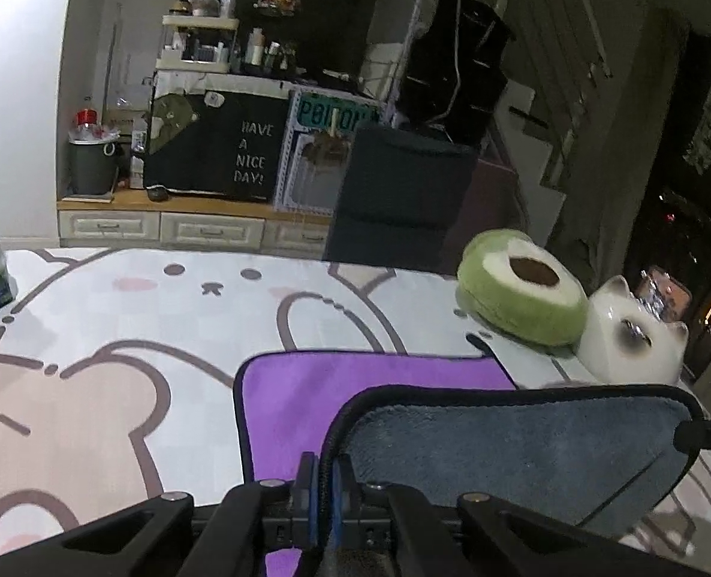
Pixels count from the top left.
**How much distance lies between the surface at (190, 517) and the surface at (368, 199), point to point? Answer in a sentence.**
The straight-line distance between the surface at (190, 517) and the surface at (368, 199) is 1.15m.

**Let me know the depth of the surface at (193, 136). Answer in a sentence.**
The z-distance from the camera to the surface at (193, 136) is 1.86m.

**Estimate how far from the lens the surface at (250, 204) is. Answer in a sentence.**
In this image, the depth of the surface at (250, 204) is roughly 2.08m.

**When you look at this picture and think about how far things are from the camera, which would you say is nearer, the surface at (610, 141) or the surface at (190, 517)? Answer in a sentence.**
Between the surface at (610, 141) and the surface at (190, 517), the one that comes first in depth is the surface at (190, 517).

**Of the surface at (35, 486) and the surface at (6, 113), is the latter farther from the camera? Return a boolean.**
True

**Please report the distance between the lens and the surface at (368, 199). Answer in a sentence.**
Relative to the camera, the surface at (368, 199) sits at a depth of 1.20m.

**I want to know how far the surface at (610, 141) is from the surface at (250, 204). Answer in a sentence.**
A straight line from the surface at (610, 141) to the surface at (250, 204) would be 2.51m long.

